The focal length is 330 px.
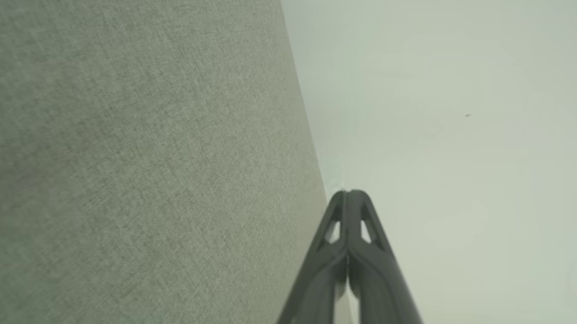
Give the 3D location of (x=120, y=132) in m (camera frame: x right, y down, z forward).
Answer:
(-0.066, -0.012, 0.141)

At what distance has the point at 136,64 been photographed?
0.147m

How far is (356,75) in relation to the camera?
0.556 meters

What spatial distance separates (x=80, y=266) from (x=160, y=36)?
10.0cm

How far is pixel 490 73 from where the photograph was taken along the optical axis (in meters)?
0.479

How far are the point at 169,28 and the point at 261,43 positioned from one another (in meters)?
0.087

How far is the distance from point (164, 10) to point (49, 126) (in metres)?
0.075

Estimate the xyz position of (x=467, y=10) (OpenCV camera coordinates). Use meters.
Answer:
(0.263, -0.226, 0.451)

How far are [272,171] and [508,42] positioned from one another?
1.446ft

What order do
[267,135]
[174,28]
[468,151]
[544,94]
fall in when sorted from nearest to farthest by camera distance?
[174,28] → [267,135] → [544,94] → [468,151]

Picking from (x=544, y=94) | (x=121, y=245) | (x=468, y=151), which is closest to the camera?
(x=121, y=245)

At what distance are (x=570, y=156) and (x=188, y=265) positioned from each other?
61.4cm

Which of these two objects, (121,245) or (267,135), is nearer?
(121,245)

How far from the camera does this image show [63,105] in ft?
0.403

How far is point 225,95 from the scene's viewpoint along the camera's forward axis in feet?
0.654

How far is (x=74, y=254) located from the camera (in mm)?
126

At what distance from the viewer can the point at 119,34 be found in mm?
141

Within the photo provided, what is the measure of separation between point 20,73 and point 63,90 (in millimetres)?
13

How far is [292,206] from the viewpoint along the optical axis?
0.277 m

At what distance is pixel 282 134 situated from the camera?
0.860ft

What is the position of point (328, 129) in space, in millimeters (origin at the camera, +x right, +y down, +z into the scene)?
(75, -62, 626)

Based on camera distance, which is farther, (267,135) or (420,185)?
(420,185)

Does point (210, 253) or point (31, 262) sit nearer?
point (31, 262)
